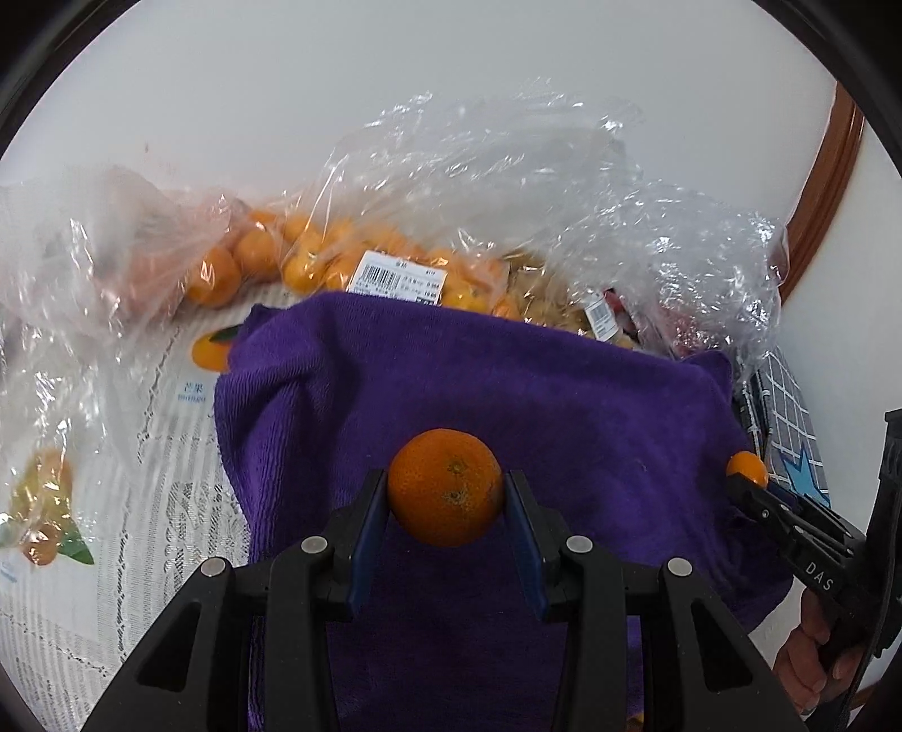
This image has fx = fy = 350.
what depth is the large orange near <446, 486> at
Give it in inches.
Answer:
Roughly 4.0 in from the viewpoint.
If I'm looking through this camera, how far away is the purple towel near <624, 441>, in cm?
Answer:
20.7 cm or so.
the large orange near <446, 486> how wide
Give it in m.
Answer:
Roughly 0.037 m.
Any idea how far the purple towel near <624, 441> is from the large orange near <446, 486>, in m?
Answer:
Roughly 0.159 m.
